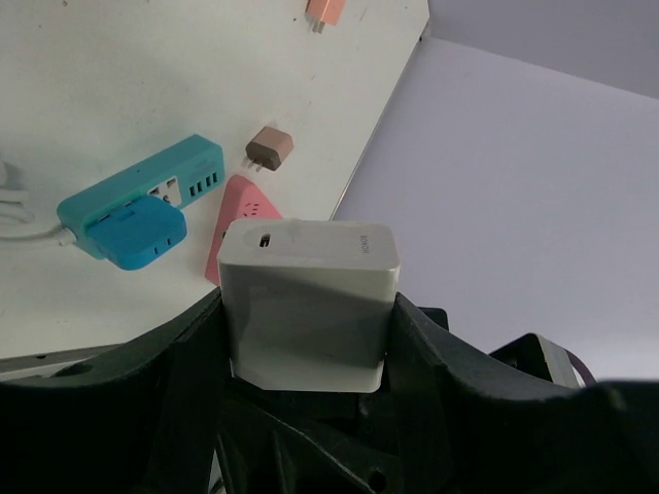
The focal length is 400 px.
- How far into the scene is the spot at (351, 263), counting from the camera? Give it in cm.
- Around 11.8 cm.
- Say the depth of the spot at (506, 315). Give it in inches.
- 30.5 in, roughly.
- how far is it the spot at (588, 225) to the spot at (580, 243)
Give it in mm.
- That's roughly 36 mm.
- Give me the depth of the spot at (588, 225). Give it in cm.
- Approximately 74.3 cm.
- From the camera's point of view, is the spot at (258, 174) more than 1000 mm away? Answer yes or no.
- no
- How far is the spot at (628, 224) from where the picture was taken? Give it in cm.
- About 72.1 cm from the camera.
